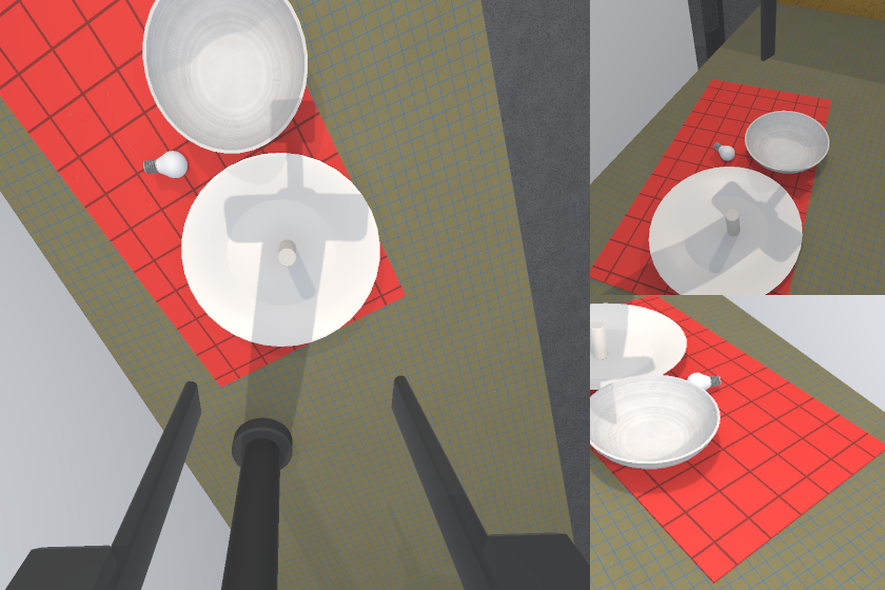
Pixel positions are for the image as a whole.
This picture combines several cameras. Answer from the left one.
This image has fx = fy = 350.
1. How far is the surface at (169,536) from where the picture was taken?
About 905 millimeters.
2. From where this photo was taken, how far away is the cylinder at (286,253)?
374 millimeters or so.
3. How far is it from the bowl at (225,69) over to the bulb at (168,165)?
Roughly 112 millimeters in a straight line.
